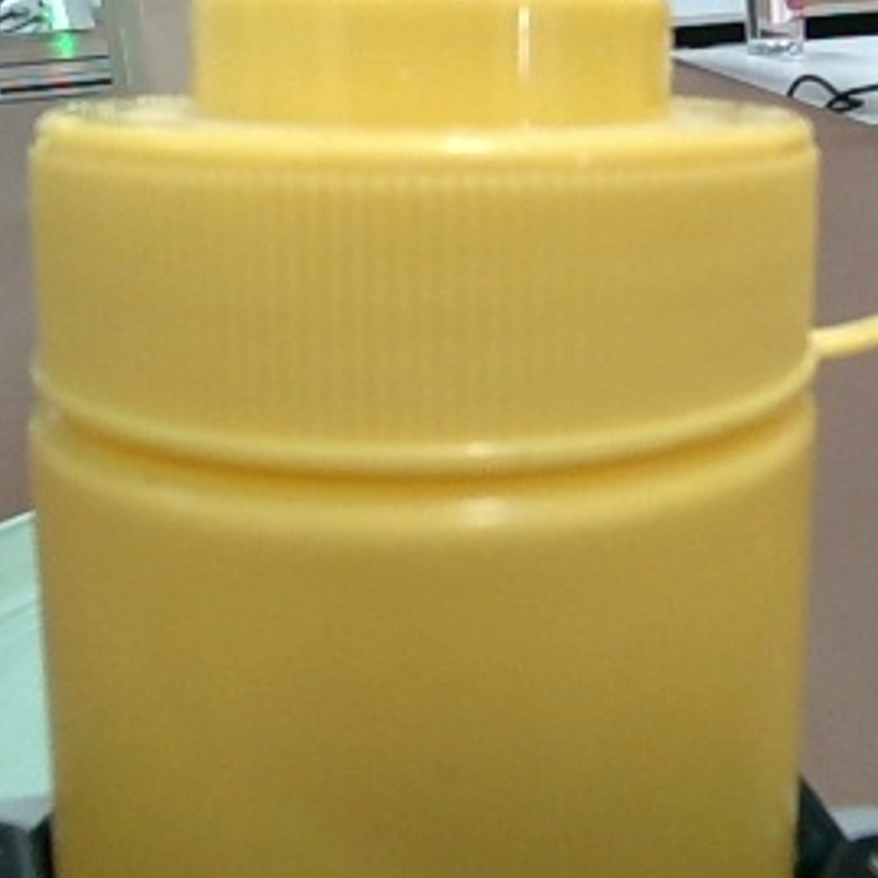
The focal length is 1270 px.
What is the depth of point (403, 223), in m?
0.081
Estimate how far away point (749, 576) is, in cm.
9.4
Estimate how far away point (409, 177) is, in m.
0.081
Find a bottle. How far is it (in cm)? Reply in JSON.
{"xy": [429, 559], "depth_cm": 8.3}
